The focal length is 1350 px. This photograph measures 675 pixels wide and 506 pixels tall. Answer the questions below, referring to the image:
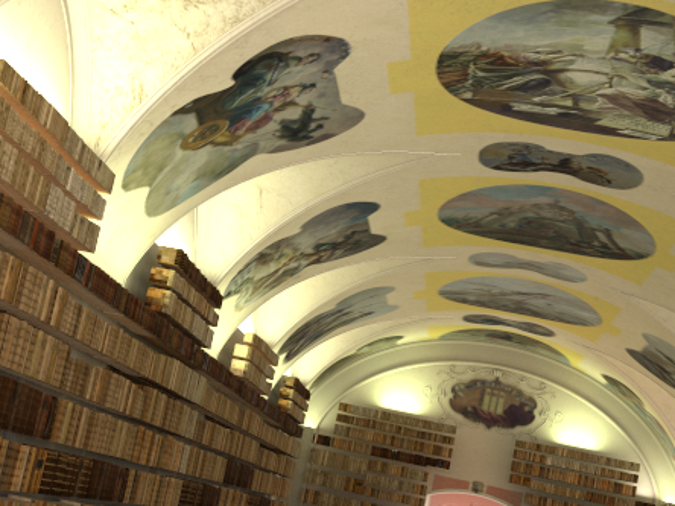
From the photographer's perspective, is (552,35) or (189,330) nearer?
(552,35)

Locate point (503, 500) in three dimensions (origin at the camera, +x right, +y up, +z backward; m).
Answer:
(4.68, -7.02, -38.91)

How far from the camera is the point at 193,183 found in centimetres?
1786

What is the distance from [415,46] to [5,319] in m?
6.29

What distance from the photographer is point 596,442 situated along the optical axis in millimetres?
39028

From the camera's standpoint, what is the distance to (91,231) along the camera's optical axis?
14327 millimetres

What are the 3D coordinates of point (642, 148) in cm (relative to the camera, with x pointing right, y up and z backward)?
(415, 144, -1890)

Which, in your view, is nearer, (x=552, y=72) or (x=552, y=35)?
(x=552, y=35)

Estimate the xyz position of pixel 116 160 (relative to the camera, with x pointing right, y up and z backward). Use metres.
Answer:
(-2.54, 1.06, -15.29)

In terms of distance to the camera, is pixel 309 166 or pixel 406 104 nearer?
pixel 406 104

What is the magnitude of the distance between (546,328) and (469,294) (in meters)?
3.76

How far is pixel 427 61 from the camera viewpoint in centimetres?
1650

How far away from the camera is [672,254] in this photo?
2349 cm

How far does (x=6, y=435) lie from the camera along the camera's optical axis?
1464 centimetres

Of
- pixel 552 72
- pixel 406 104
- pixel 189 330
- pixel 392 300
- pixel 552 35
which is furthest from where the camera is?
pixel 392 300

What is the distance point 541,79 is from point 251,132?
146 inches

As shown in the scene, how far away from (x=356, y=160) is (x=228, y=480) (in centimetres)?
832

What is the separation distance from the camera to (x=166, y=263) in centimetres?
1874

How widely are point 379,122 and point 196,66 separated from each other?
460 cm

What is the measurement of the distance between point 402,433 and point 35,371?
85.7 ft

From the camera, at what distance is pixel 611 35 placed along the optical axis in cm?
1530

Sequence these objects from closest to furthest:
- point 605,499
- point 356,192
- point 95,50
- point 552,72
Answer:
point 95,50
point 552,72
point 356,192
point 605,499

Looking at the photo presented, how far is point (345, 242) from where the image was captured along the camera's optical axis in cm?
2528
